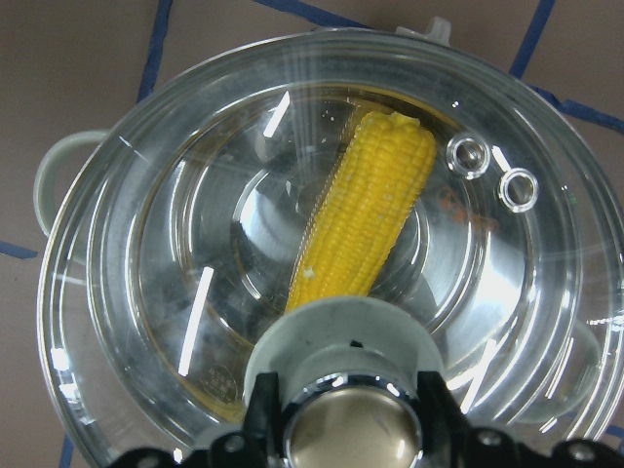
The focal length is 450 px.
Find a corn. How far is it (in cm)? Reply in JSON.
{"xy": [386, 165], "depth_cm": 23.9}
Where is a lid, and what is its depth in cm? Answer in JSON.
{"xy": [178, 231], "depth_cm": 25.0}
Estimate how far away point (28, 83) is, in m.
0.323
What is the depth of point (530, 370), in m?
0.226
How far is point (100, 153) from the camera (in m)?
0.181
